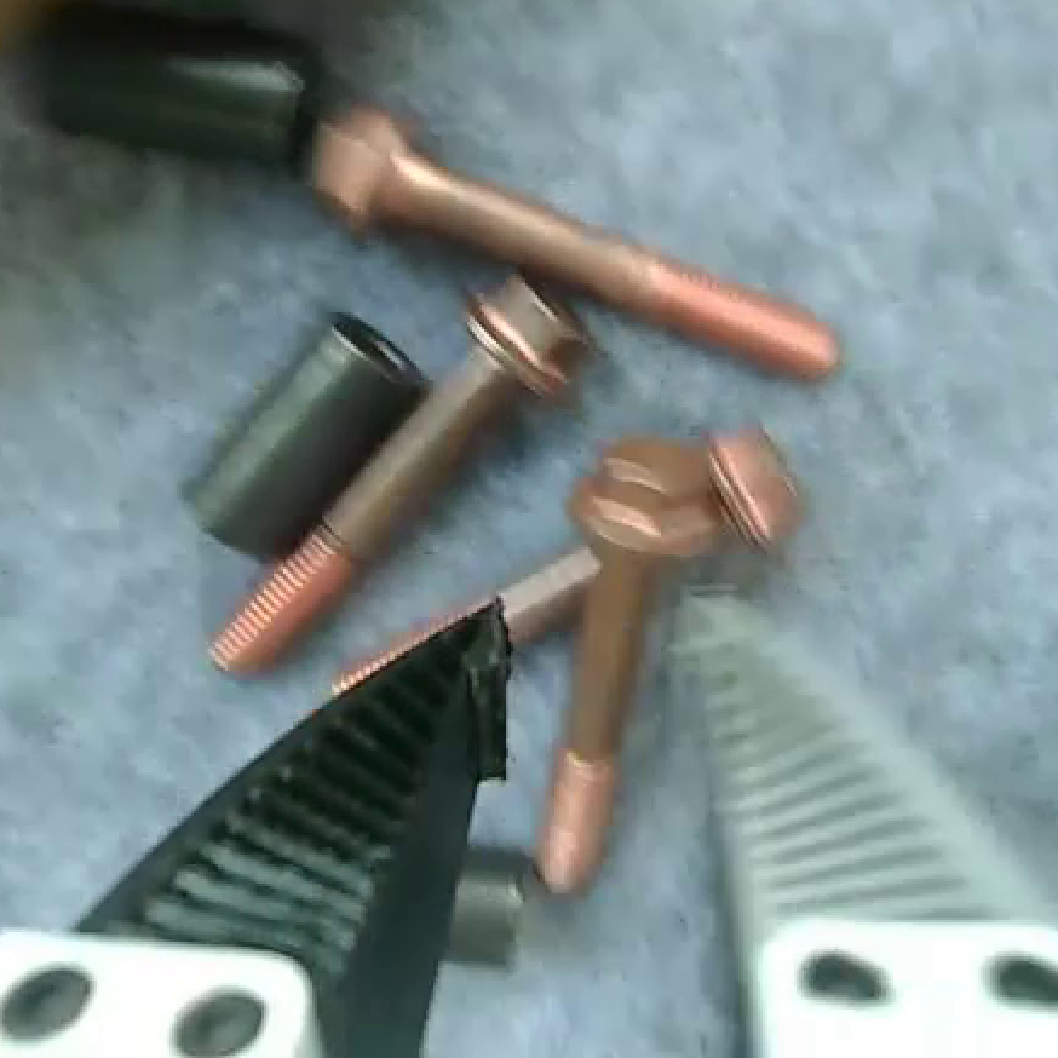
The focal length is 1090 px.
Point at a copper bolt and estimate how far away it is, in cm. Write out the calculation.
Position in the image: (376, 180)
Opposite edges: (317, 145), (810, 376)
Apparent size = √((810 − 317)² + (376 − 145)²) = 544 px
Physical size ≈ 7.9 cm
Distance = focal length × physical size / apparent size = 1090 × 7.9 / 544 = 15.8 cm
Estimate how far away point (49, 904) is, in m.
0.18
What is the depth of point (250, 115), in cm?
15.2
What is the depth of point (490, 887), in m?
0.17
